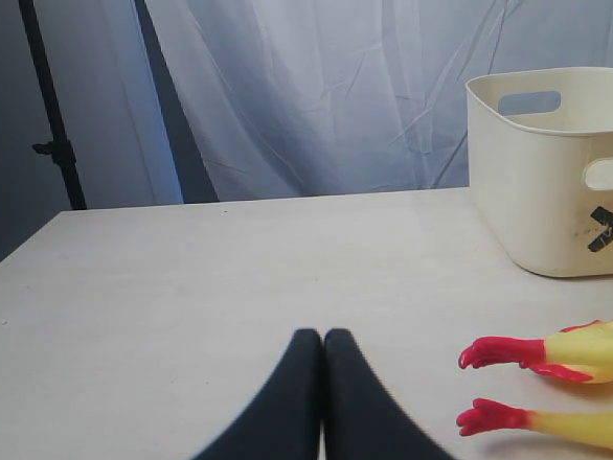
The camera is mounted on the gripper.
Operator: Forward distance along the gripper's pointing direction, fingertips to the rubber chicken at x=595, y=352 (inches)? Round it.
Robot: ~8 inches.
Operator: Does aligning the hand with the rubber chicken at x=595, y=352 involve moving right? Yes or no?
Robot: Yes.
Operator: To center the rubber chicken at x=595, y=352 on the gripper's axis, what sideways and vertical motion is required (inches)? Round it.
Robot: 7 inches to the right, 5 inches down.
